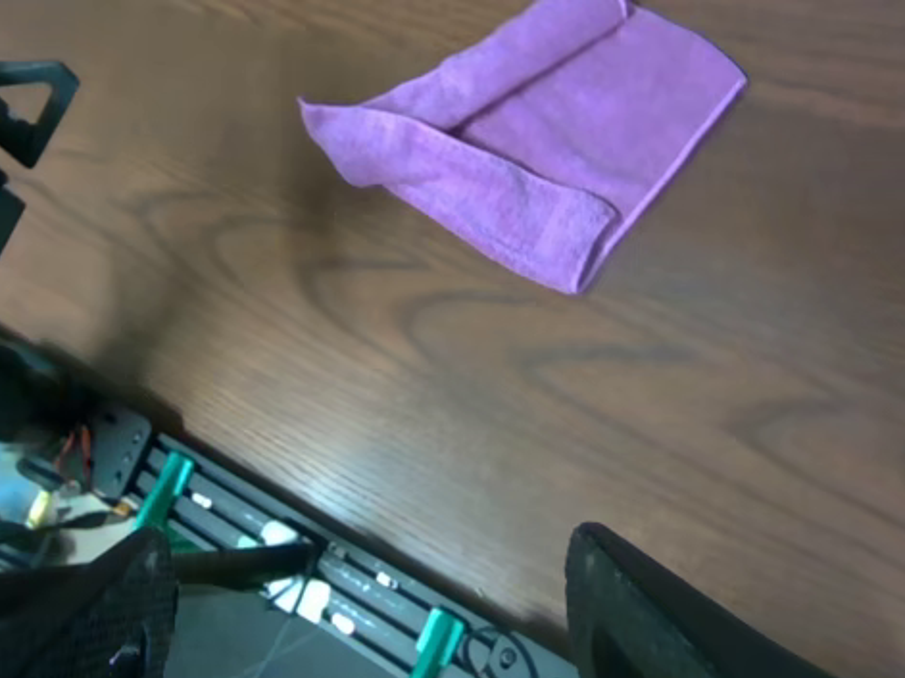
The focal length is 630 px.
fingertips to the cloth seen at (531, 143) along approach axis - 422mm
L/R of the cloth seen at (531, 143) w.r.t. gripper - Right
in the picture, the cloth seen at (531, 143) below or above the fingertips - Above
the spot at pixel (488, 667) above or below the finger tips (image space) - Below
